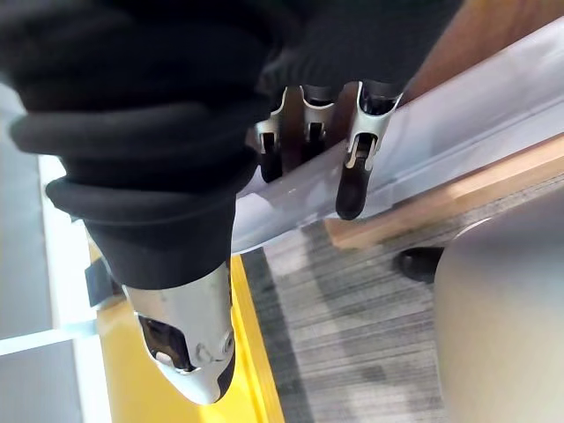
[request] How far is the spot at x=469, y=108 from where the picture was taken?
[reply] It's 109mm away.
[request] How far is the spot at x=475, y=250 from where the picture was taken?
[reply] It's 129mm away.
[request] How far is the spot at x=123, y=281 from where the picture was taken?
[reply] It's 61mm away.
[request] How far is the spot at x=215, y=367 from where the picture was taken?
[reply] It's 78mm away.
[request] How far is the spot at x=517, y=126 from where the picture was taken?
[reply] It's 119mm away.
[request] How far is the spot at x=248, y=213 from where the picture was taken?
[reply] It's 147mm away.
